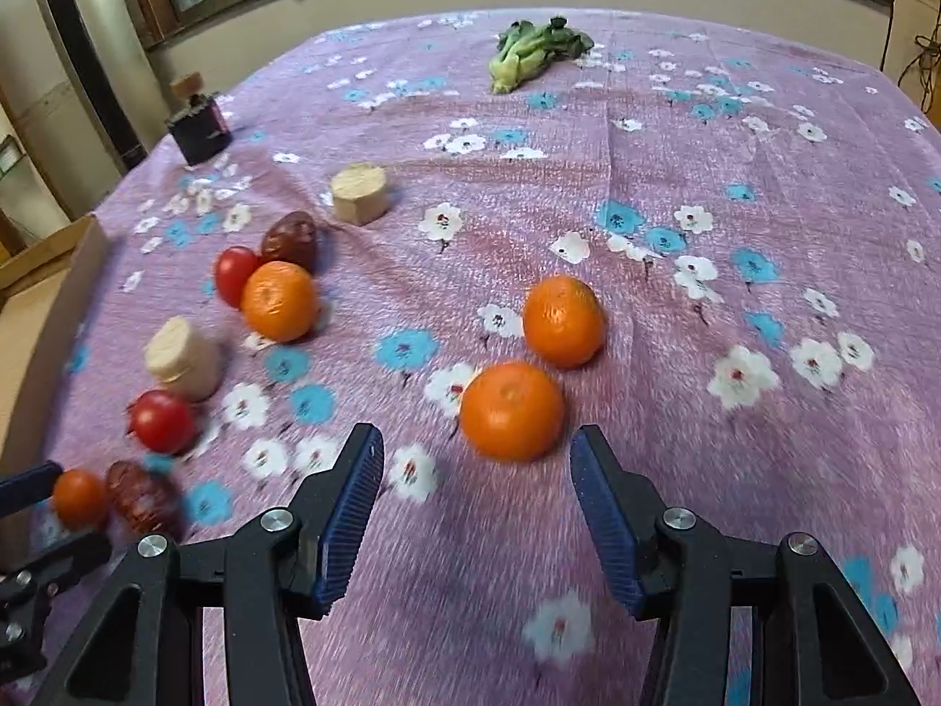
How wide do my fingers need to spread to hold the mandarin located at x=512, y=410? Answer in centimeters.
3.6 centimeters

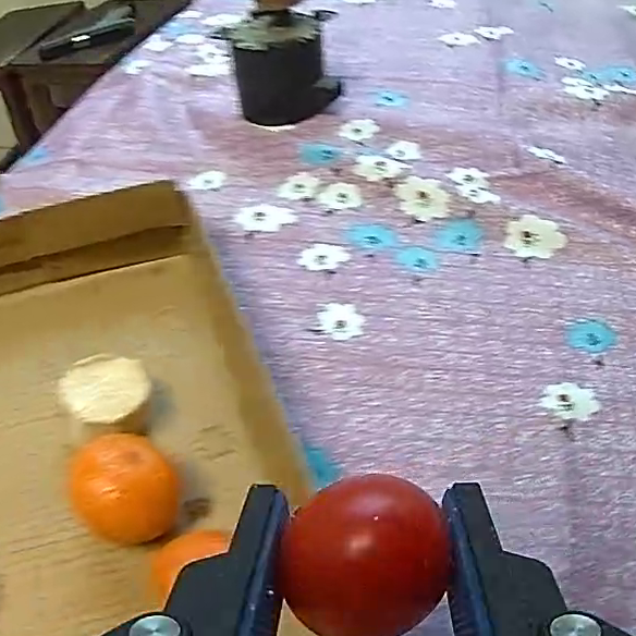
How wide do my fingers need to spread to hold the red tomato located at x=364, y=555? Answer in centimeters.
2.9 centimeters

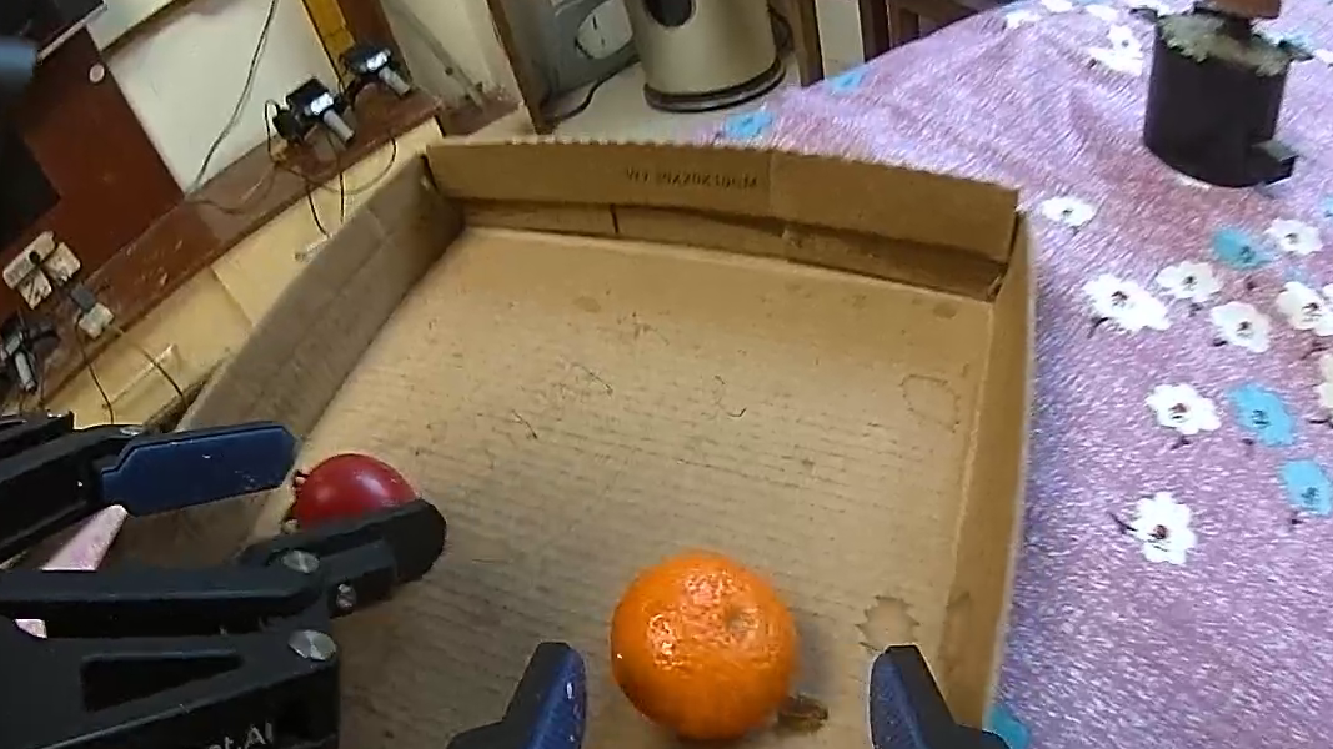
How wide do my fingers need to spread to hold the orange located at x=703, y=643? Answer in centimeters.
3.7 centimeters

